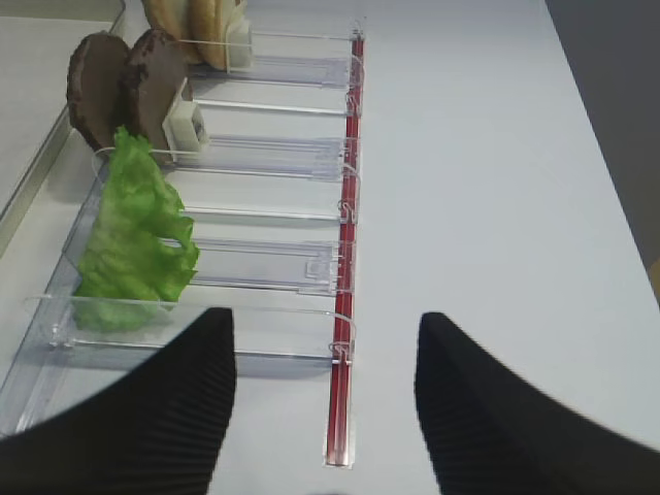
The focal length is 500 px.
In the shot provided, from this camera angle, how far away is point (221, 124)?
1.353 ft

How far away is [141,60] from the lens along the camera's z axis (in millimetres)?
315

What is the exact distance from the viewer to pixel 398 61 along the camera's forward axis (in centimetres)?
46.6

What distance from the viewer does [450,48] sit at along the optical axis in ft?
1.579

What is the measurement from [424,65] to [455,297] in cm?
24.0

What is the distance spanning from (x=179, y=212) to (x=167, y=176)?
0.090 meters

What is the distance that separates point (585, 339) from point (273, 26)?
1.282ft

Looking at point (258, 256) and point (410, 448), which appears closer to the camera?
point (410, 448)

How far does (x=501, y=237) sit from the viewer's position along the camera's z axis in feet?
1.156

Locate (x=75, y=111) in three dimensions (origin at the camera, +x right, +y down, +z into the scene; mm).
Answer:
(-155, -72, 306)

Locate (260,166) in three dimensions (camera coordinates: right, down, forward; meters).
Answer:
(-0.055, -0.050, 0.384)

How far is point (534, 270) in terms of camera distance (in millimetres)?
338

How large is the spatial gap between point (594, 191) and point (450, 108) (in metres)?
0.131

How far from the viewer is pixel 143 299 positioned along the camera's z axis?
0.938 ft

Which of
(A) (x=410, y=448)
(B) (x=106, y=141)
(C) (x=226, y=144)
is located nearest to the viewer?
(A) (x=410, y=448)

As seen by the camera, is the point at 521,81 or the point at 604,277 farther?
the point at 521,81

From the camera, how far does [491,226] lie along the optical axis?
35.8cm

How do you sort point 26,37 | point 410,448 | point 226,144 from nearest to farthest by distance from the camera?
point 410,448, point 226,144, point 26,37

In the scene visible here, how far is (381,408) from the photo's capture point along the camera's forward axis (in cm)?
28.2

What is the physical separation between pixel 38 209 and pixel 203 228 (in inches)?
4.57

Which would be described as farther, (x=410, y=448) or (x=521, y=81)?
(x=521, y=81)

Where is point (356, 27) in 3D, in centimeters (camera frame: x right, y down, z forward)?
(2.3, -20.3, 50.1)

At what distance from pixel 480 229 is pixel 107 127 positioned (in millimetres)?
259
